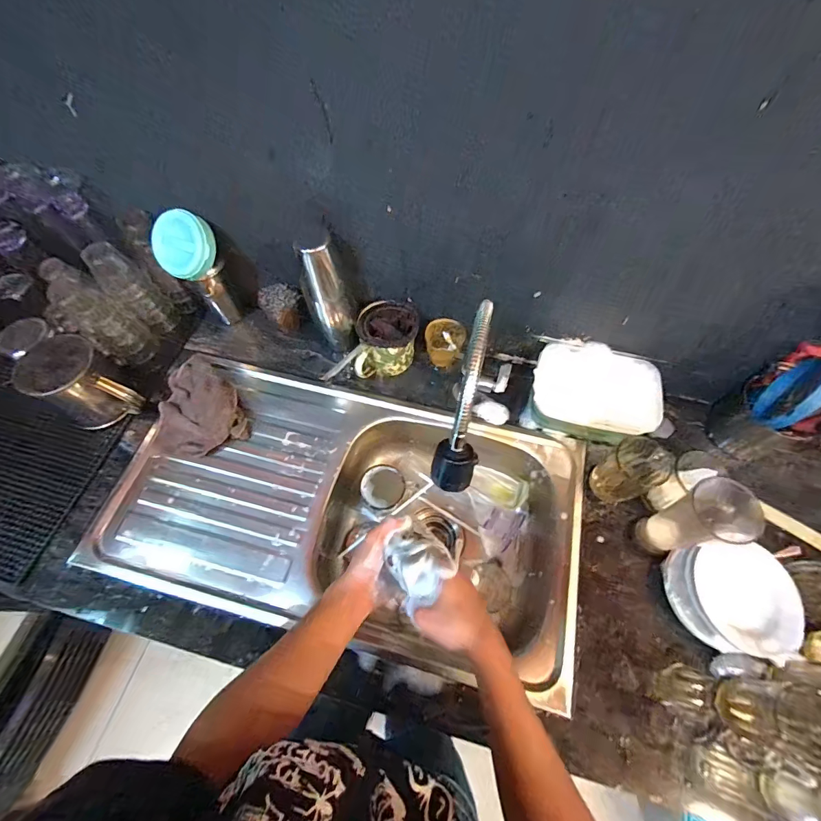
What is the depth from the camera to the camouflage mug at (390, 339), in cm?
72.6
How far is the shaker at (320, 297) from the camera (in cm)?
69.2
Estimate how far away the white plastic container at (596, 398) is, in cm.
68.6
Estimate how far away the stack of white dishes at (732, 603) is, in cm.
55.5
